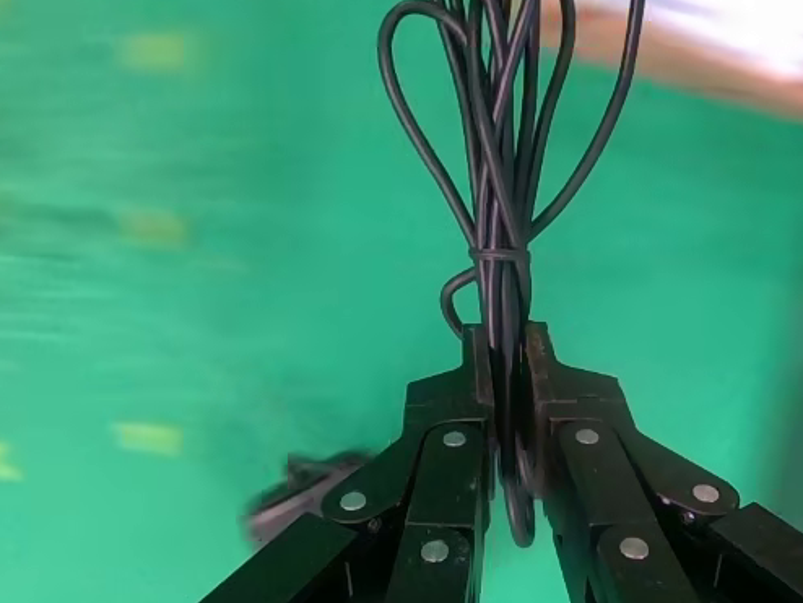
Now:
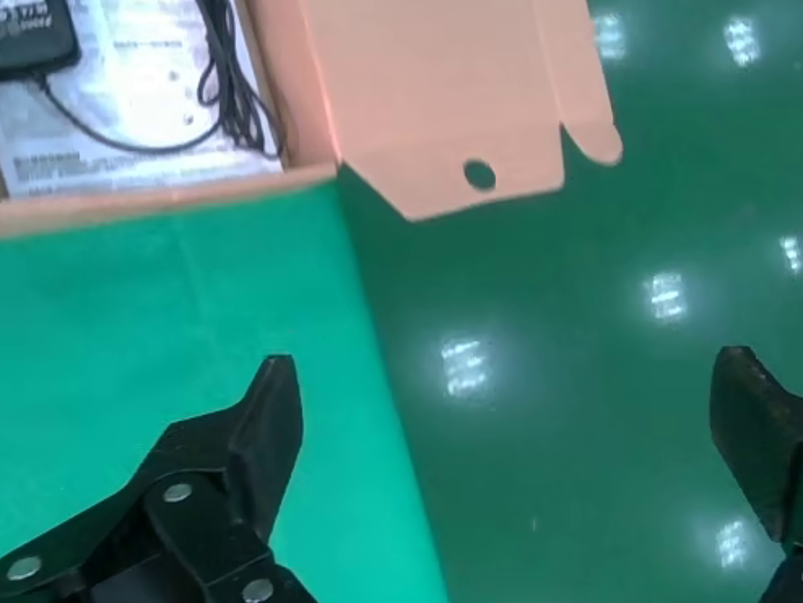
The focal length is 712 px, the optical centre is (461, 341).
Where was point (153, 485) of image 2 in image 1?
on the gripper
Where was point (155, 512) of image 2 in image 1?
on the gripper
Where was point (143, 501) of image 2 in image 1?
on the gripper
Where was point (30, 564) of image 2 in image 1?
on the gripper
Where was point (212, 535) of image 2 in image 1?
on the gripper
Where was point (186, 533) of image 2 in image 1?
on the gripper
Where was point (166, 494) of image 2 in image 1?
on the gripper
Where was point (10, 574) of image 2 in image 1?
on the gripper
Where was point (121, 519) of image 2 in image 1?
on the gripper
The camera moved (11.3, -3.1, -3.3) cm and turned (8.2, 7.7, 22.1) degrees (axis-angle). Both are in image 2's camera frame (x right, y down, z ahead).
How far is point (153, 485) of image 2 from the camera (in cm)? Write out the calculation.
Match in image 1: it moves with the camera, so can't triangulate
Depth ≈ 10.7 cm
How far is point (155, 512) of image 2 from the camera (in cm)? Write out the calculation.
Match in image 1: it moves with the camera, so can't triangulate
Depth ≈ 10.0 cm
